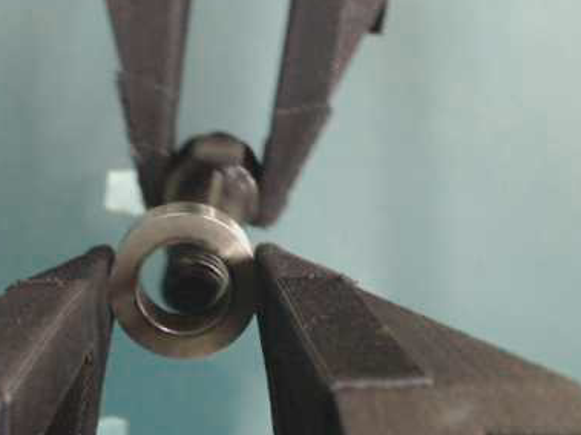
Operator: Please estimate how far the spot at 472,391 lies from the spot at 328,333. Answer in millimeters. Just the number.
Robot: 23
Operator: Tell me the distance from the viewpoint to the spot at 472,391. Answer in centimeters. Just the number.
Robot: 8.3
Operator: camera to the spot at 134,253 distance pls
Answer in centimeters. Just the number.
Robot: 15.7
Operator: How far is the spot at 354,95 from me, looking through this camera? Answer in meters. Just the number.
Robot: 0.323
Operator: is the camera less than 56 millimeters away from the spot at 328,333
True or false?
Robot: false
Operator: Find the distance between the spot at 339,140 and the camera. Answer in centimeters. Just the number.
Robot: 30.9
